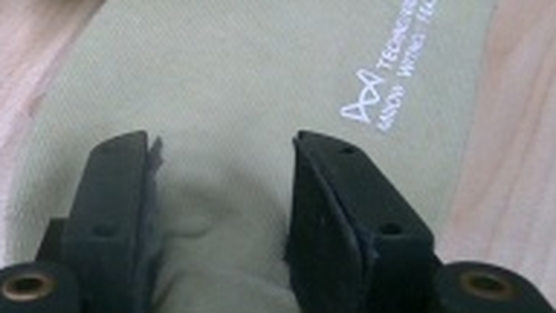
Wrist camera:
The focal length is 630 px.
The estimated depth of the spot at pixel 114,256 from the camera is 7 cm.
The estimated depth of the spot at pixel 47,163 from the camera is 10 cm.
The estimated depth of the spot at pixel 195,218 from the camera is 10 cm.
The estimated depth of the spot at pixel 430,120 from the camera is 12 cm.
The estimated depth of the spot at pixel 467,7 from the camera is 14 cm.
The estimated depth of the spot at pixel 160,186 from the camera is 10 cm.
